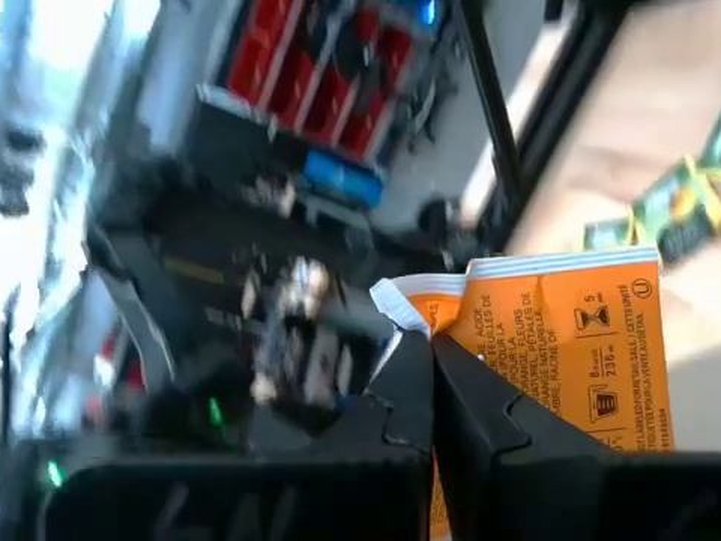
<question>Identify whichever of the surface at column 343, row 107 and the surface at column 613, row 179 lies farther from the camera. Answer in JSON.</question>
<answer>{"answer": "surface at column 343, row 107"}</answer>
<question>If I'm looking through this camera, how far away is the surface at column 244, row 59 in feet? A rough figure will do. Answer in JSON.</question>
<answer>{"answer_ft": 13}</answer>
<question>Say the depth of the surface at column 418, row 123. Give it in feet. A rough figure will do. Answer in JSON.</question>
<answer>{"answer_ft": 12}</answer>
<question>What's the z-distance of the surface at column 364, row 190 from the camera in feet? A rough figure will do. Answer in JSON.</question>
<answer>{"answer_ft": 14}</answer>
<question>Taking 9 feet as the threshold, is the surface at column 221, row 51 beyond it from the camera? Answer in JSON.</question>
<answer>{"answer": true}</answer>
